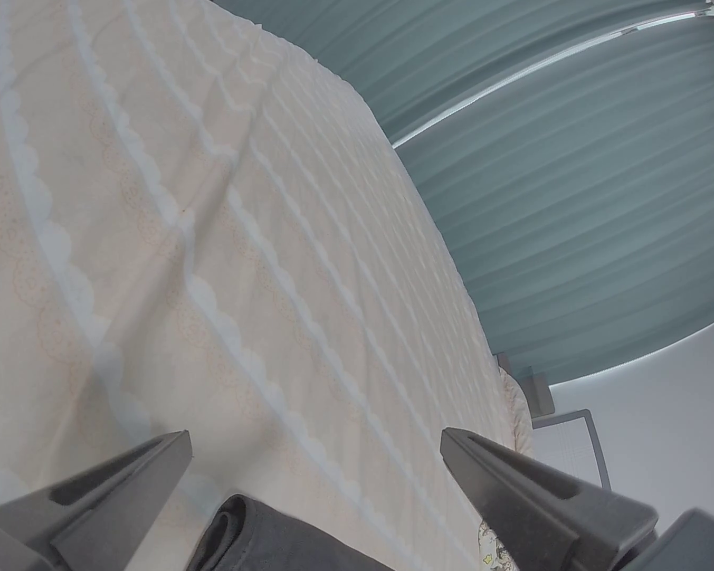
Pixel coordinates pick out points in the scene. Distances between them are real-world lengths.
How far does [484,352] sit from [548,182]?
0.945m

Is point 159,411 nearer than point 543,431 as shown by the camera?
Yes

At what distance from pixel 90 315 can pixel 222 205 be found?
13.2 centimetres

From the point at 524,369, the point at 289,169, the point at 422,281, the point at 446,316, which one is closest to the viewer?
the point at 289,169

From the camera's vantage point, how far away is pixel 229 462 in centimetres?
12.7

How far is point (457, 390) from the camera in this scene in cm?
56.9

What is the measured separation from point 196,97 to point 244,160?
85 mm

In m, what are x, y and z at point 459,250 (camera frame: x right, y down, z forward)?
(0.590, -0.199, 1.541)

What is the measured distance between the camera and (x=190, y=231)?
15.4cm

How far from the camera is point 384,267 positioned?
1.465ft

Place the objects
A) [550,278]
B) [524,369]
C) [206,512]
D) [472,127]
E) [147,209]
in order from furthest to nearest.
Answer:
1. [524,369]
2. [550,278]
3. [472,127]
4. [147,209]
5. [206,512]

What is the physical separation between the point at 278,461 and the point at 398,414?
7.62 inches

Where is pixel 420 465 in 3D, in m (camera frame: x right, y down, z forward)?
(0.091, 0.235, 0.319)

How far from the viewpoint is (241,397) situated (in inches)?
5.99

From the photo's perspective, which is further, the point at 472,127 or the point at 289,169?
the point at 472,127

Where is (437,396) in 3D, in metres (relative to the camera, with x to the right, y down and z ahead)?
(0.144, 0.190, 0.450)

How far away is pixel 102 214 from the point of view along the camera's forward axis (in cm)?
11.2

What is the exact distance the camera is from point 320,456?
188 millimetres

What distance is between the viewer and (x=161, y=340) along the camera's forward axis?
0.122m

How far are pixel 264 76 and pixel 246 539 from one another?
53.5cm

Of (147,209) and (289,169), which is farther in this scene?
(289,169)

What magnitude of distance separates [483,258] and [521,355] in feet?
2.457

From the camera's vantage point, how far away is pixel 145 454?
0.057 meters
